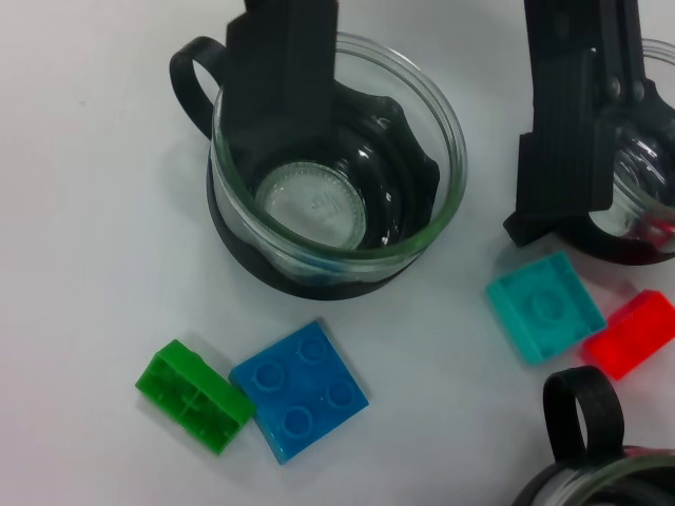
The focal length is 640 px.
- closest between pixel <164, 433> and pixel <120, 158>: Pixel <164, 433>
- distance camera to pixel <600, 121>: 161 millimetres
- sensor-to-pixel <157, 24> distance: 238 millimetres
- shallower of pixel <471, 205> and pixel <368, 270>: Pixel <368, 270>
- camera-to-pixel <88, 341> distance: 189 millimetres
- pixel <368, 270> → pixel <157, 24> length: 133 millimetres
